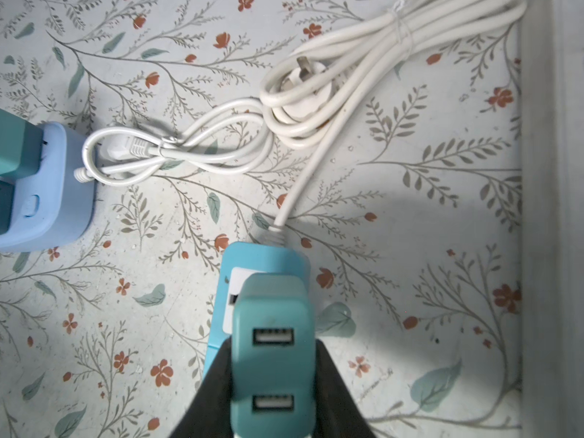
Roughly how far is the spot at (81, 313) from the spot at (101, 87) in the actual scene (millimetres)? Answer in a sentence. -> The actual distance between the spot at (81, 313) and the spot at (101, 87) is close to 202 mm.
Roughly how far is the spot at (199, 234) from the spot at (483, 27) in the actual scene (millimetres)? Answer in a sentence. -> The actual distance between the spot at (199, 234) and the spot at (483, 27) is close to 226 mm.
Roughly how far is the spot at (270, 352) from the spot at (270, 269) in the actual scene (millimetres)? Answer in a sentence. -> The actual distance between the spot at (270, 352) and the spot at (270, 269) is close to 64 mm.
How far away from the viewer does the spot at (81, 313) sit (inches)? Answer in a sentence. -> From the viewpoint of this photo, the spot at (81, 313) is 7.4 in away.
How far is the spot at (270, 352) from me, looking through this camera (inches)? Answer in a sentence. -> Measured from the camera, the spot at (270, 352) is 2.9 in away.
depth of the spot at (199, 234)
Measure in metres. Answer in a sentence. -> The distance from the camera to the spot at (199, 234) is 0.182 m.
